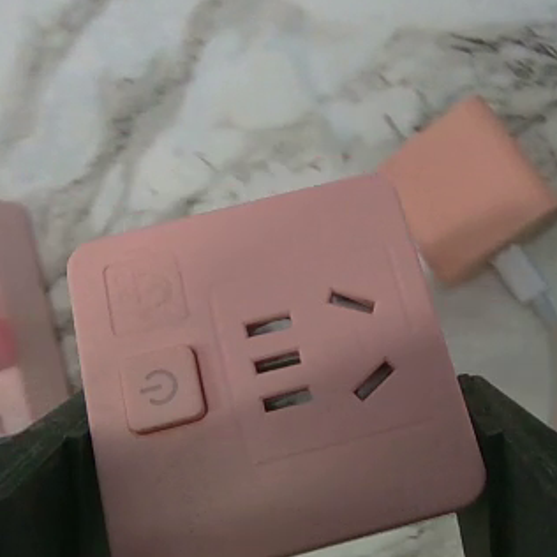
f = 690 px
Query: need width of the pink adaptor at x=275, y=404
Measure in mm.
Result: Looks like 59 millimeters.
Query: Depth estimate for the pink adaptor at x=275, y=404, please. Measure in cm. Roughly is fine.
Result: Estimated at 11 centimeters.
